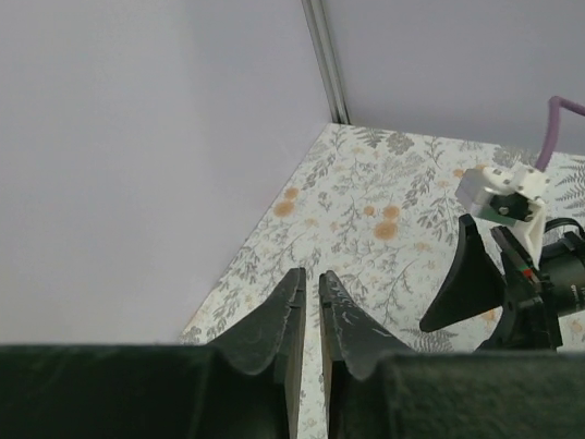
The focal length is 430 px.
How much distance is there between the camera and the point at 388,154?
2.689ft

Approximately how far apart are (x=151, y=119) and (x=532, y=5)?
1.831 feet

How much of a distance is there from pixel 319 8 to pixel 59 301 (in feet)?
2.062

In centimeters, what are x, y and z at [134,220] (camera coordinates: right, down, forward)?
(-20.5, 0.2, 56.4)

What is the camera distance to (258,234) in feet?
2.561

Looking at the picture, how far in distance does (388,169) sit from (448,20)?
0.268 m

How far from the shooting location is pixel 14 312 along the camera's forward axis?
1.514ft

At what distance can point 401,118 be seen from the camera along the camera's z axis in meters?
0.871

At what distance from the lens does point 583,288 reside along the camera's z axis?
296mm

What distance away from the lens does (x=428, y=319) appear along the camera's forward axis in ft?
1.317

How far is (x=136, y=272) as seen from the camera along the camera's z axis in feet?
1.926

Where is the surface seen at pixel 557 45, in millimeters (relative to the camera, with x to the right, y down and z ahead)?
(399, -263, 616)

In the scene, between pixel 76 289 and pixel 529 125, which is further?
pixel 529 125

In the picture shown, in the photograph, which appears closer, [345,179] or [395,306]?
[395,306]

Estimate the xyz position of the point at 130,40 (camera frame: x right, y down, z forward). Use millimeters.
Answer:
(-187, -207, 502)

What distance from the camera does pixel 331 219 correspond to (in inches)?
29.63

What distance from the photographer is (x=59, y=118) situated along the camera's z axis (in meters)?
0.455

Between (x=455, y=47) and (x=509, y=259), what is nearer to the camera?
(x=509, y=259)

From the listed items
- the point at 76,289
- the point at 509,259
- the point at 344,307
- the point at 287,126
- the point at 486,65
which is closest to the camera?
the point at 344,307

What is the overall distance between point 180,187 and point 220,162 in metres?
0.087

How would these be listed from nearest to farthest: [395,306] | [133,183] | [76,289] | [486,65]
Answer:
[76,289], [133,183], [395,306], [486,65]

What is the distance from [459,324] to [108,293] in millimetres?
465

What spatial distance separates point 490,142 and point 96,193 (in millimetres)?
690
